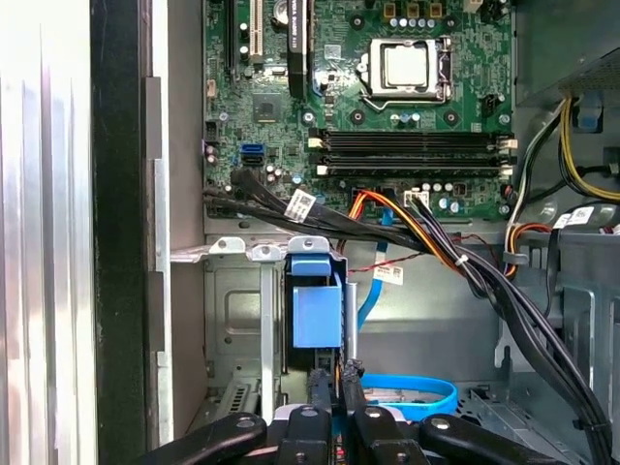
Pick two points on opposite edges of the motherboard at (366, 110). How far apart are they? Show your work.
Actual span ≈ 24.2 cm
Endpoints: (204, 110), (511, 110)
Span in the image = 511 - 204 = 307 px
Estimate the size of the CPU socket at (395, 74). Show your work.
Actual span ≈ 7.2 cm
Endpoints: (359, 74), (450, 74)
Span in the image = 450 - 359 = 91 px
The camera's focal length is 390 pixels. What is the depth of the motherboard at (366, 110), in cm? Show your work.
Distance from the camera = focal length × actual span / span in the image = 390 × 24.2 / 307 = 30.7 cm
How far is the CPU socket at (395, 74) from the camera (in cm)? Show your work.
Distance from the camera = focal length × actual span / span in the image = 390 × 7.2 / 91 = 30.9 cm
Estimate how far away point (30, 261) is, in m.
0.317
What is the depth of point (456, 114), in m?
0.302
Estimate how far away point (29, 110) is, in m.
0.313
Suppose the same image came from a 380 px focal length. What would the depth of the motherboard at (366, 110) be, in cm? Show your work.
Distance from the camera = focal length × actual span / span in the image = 380 × 24.2 / 307 = 30.0 cm
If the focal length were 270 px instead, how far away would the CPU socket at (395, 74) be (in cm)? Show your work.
Distance from the camera = focal length × actual span / span in the image = 270 × 7.2 / 91 = 21.4 cm
